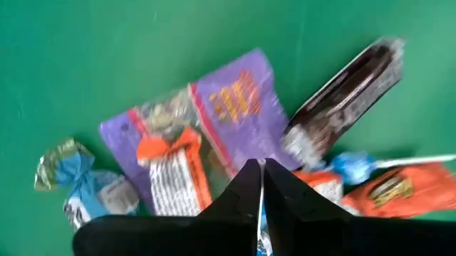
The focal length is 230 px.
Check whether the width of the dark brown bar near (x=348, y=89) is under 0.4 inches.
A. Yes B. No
B
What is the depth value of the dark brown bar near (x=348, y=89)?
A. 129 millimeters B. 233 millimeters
A
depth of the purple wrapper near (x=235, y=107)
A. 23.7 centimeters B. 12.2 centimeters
B
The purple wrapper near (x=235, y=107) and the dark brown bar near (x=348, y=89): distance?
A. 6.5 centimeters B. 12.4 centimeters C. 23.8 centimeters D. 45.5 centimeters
A
